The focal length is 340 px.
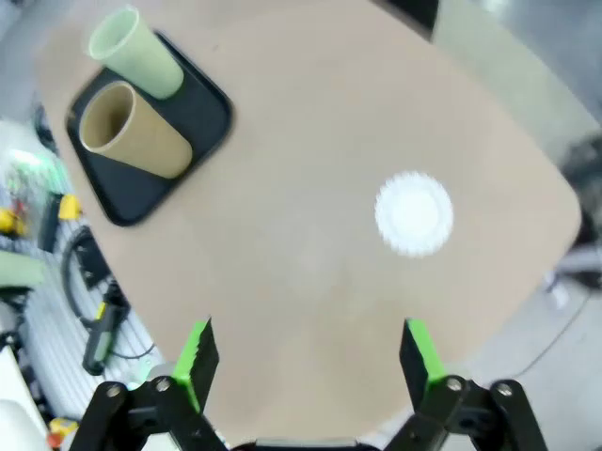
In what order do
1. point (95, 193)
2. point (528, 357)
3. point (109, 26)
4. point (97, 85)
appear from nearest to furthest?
1. point (109, 26)
2. point (95, 193)
3. point (97, 85)
4. point (528, 357)

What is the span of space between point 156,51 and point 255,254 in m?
0.321

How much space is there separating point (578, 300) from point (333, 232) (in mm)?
1349

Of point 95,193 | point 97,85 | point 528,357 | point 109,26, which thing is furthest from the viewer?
point 528,357

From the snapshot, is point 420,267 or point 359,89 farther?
point 359,89

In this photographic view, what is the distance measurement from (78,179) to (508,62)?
1.760 m

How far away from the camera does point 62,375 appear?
628 mm

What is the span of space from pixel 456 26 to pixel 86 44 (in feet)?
5.206

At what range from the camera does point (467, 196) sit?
0.404 metres

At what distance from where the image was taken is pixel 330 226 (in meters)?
0.428

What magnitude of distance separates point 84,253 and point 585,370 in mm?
1871

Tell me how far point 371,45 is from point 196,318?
470 mm

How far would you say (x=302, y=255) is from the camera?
0.430 metres

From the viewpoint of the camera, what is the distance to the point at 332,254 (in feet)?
1.391

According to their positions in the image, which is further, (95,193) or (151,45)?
(95,193)

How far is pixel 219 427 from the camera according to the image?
418mm

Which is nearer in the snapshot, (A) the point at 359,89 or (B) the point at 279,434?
(B) the point at 279,434

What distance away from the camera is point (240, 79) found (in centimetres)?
47.9

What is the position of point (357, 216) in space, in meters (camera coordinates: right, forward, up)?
(0.067, 0.425, 0.024)

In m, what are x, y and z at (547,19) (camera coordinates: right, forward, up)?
(1.367, 1.267, 1.215)

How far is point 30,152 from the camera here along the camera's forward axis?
0.680m

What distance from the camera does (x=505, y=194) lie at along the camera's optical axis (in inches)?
15.55

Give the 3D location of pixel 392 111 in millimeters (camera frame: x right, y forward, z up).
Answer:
(120, 433, 169)
